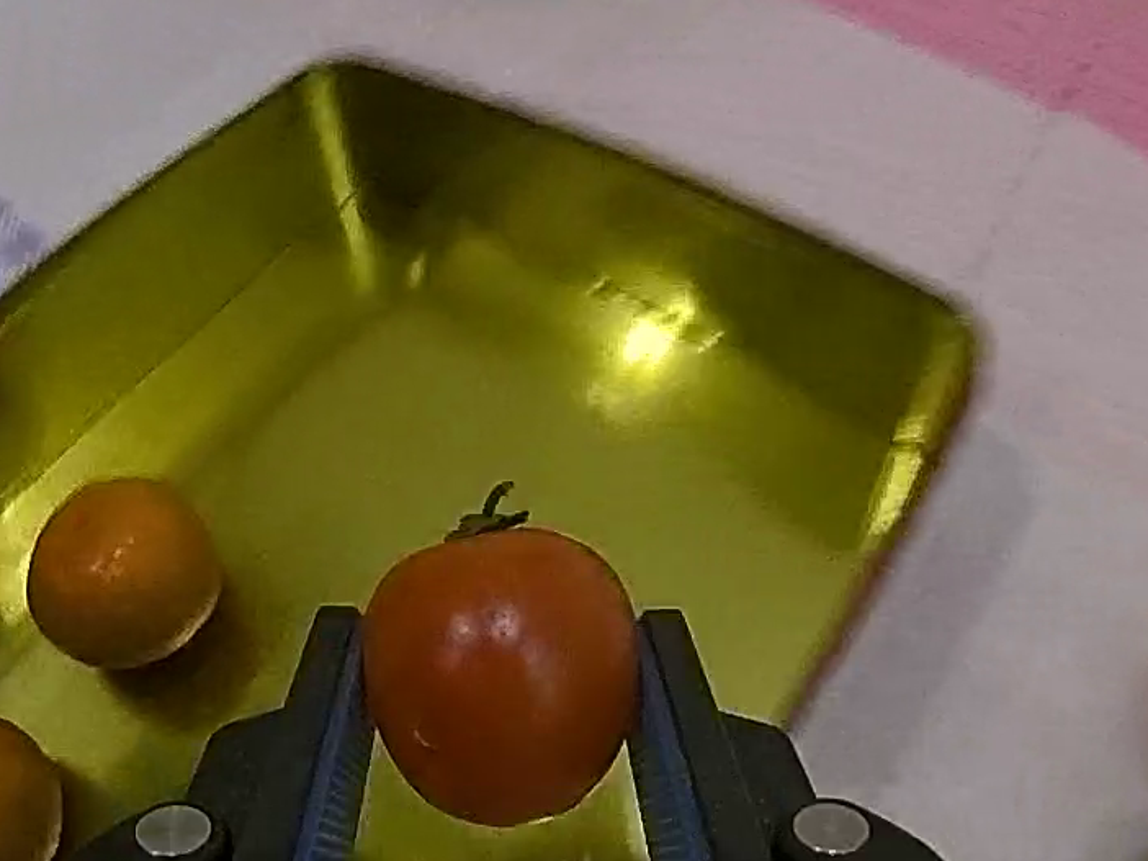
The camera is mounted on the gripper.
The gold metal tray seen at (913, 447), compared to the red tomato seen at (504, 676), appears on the right side in the image.
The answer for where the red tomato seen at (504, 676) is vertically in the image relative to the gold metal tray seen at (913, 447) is down.
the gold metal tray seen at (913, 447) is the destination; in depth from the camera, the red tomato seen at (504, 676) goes farther
